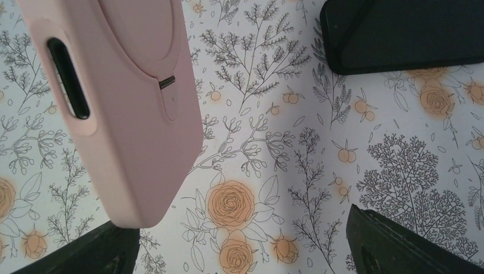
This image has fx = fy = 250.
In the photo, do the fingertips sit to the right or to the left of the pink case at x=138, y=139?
right
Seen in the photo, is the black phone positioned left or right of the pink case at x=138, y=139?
right
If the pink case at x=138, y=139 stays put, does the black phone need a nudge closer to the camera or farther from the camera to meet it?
closer
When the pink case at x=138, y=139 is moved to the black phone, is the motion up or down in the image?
up
